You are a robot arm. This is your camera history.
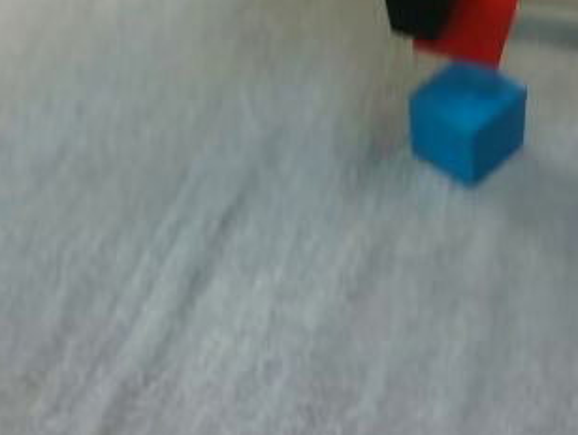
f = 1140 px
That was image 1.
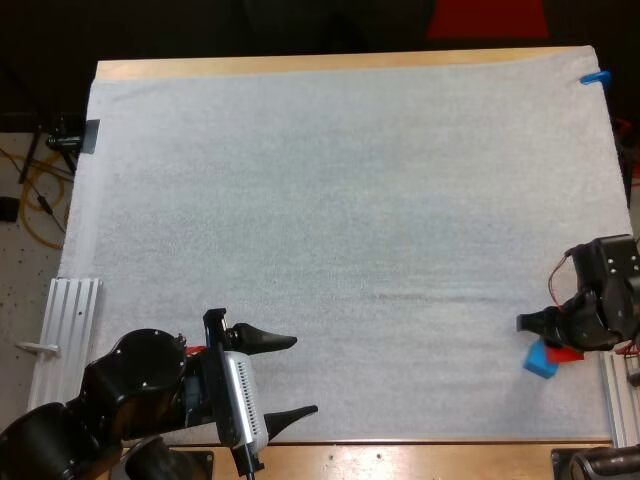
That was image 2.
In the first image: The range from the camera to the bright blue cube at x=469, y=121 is 0.51 meters.
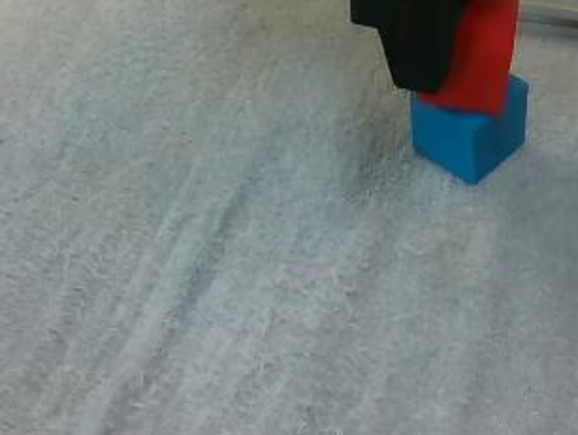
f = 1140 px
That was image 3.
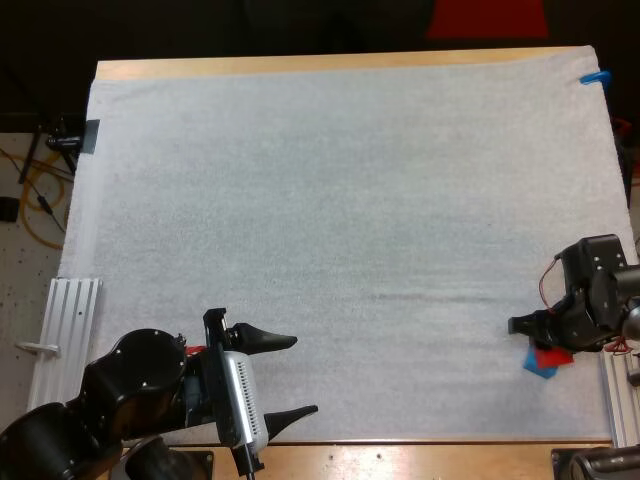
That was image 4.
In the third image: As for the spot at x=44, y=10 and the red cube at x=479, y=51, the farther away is the spot at x=44, y=10.
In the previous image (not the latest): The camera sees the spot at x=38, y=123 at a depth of 0.57 meters.
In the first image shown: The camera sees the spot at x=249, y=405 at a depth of 0.46 meters.
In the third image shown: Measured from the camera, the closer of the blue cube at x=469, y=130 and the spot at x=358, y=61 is the blue cube at x=469, y=130.
